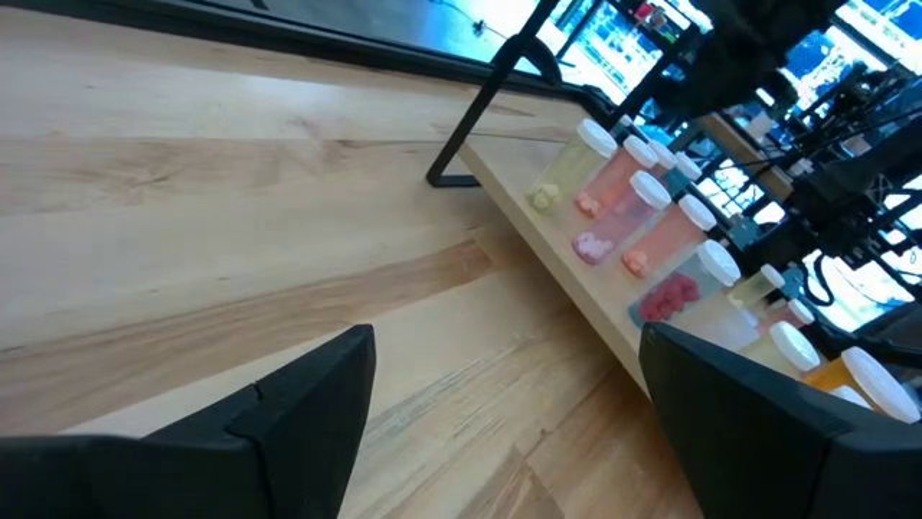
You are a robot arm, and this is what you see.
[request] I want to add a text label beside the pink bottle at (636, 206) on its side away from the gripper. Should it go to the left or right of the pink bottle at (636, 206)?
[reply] right
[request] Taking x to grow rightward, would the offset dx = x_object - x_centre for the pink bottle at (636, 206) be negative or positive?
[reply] positive
